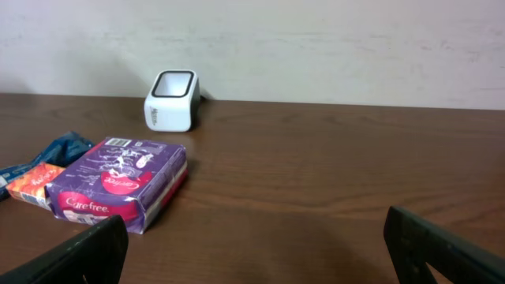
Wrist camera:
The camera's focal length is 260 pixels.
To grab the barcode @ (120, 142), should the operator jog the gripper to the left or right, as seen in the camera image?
left
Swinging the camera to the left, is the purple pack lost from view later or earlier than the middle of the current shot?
later
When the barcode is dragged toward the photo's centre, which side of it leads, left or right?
right
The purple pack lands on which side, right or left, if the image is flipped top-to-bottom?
left
